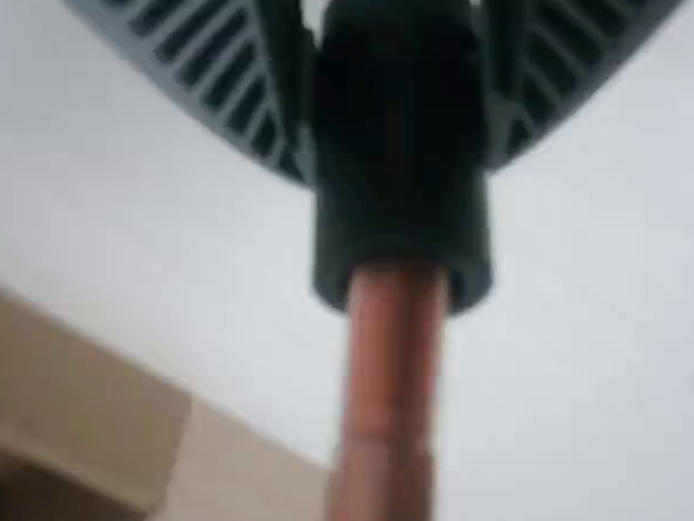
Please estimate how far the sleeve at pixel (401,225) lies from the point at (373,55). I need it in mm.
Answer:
27
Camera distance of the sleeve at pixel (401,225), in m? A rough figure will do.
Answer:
0.07
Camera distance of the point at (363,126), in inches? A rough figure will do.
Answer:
3
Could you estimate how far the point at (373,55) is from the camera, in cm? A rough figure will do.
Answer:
8
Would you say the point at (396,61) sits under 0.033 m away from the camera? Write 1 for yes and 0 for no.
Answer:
0
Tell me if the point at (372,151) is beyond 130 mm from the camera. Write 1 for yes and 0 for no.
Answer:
0
